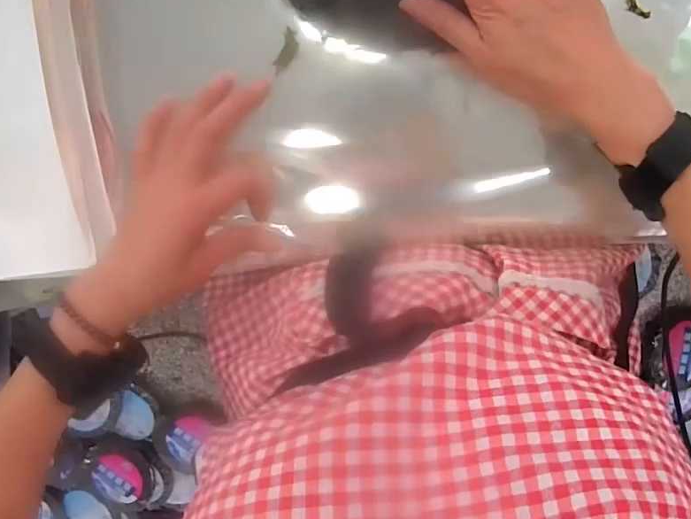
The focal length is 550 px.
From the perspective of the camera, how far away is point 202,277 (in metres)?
0.33

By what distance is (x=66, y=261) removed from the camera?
351mm

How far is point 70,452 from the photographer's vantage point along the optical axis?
1.15m

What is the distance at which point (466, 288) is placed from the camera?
30.0 cm

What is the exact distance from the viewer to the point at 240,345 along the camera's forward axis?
0.37 meters

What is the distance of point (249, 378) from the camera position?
1.105 feet

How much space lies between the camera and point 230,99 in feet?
1.06

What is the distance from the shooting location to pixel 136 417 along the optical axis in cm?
116.6

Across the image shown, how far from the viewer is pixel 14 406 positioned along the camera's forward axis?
0.27 metres
